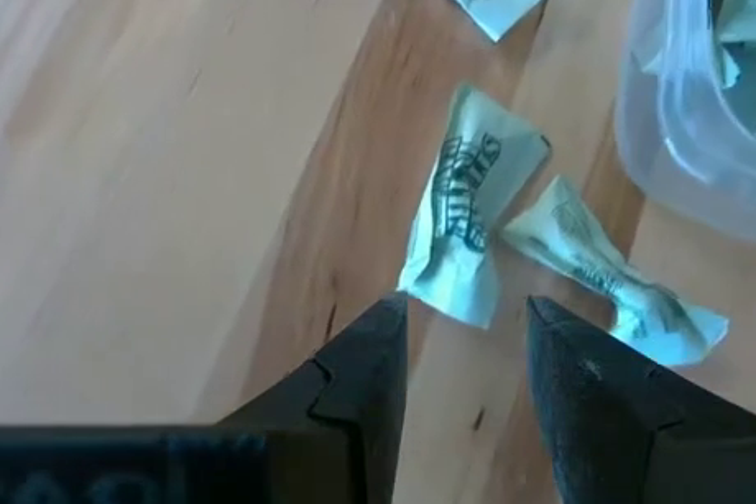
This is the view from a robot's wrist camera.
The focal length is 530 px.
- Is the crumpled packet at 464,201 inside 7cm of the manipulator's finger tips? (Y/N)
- Y
